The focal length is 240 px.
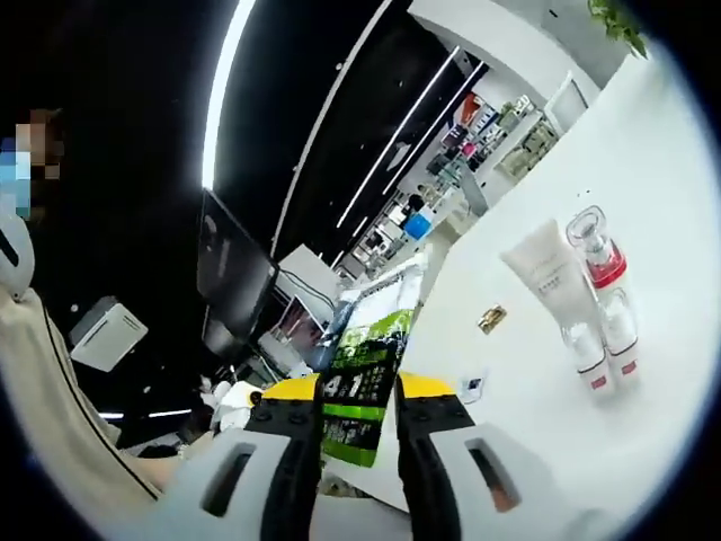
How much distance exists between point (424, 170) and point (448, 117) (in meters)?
1.523

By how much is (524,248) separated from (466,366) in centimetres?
31.9

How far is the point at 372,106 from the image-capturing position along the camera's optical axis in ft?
9.774

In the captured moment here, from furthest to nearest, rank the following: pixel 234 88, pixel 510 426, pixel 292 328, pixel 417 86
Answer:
pixel 417 86, pixel 234 88, pixel 292 328, pixel 510 426

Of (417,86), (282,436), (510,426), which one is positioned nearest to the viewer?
(282,436)

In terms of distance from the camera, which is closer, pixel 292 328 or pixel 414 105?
pixel 292 328

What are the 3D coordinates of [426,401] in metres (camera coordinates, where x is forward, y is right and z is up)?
(0.079, 0.026, -0.051)

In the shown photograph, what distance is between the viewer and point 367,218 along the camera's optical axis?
558.5cm

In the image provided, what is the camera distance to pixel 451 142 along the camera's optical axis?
404.3 cm

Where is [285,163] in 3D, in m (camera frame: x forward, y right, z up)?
(2.691, -0.915, 1.344)

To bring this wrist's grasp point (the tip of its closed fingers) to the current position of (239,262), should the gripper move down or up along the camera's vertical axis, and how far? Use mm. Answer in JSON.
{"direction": "up", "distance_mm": 79}

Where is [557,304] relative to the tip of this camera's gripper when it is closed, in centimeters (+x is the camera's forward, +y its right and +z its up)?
(2.1, 15.8, 2.6)

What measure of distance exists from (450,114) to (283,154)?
425.0cm

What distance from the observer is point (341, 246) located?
5.601 metres

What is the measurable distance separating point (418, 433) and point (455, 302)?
66.2 centimetres

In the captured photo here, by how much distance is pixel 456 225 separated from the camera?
2806 mm

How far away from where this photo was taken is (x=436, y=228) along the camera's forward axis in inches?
109.69

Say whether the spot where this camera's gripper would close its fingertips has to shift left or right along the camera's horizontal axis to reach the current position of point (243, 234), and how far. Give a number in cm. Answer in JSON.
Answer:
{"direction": "left", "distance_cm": 30.4}

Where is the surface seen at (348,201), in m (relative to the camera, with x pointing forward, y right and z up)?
(4.908, -0.202, 1.473)

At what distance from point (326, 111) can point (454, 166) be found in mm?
3324

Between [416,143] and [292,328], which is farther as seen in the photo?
[416,143]

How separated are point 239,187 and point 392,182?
3.760 meters

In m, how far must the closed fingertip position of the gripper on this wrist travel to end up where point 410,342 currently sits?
0.647

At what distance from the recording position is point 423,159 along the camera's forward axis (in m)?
5.100

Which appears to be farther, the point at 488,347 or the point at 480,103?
the point at 480,103

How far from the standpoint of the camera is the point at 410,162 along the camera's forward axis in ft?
16.839

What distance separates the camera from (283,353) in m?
4.626
